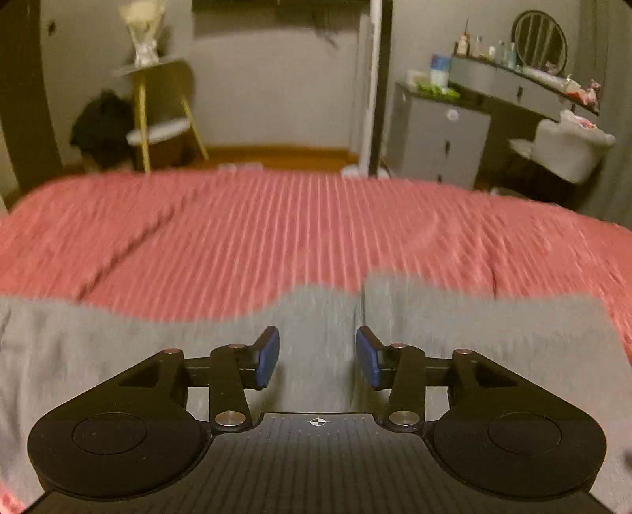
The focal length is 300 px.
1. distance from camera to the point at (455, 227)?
0.36 m.
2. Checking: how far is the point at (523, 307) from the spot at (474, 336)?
0.07 m.
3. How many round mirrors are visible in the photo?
One mirror
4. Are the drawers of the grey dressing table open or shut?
The drawers of the dressing table are shut.
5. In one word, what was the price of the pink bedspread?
Unknown
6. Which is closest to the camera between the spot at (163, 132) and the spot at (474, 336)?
The spot at (474, 336).
